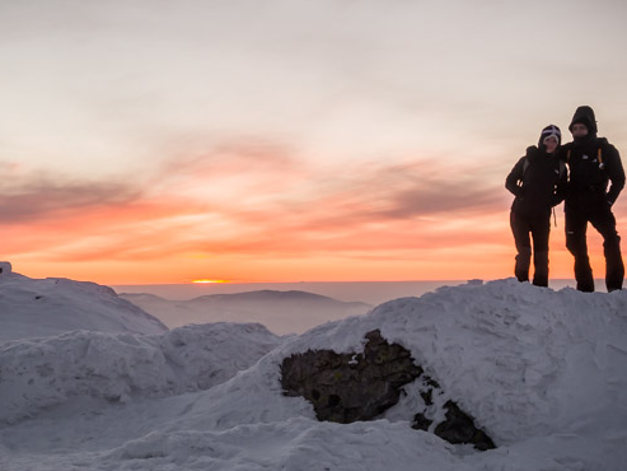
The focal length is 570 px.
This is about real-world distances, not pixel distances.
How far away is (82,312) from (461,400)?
73.1 ft

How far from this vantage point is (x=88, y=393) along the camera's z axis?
34.8ft

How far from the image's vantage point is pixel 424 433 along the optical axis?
7.76 m

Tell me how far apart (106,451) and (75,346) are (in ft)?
11.2

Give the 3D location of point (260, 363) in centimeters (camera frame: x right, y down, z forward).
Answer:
(-99, 235, 1025)

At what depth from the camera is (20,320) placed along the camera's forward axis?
2479cm

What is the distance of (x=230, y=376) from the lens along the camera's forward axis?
12.4 m

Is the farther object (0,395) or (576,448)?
(0,395)

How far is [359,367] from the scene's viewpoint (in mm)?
9152

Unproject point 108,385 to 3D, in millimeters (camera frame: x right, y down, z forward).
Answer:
(-4023, 2942, 10795)

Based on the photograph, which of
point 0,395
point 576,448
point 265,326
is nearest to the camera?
point 576,448

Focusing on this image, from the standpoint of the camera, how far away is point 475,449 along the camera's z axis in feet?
25.1

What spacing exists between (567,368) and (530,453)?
1.58 metres

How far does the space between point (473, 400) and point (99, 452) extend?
5699mm

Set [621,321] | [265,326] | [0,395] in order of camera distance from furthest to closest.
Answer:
[265,326], [0,395], [621,321]

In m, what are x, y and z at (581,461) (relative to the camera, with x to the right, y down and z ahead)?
(3.24, 2.75, 6.90)

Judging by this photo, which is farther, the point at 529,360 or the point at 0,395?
the point at 0,395

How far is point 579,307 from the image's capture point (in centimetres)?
887

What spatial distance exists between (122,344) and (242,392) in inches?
130

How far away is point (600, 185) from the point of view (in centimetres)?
968

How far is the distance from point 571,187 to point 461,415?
4.33 meters

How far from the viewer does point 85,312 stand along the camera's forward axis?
2640 centimetres

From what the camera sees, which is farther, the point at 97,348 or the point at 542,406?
the point at 97,348
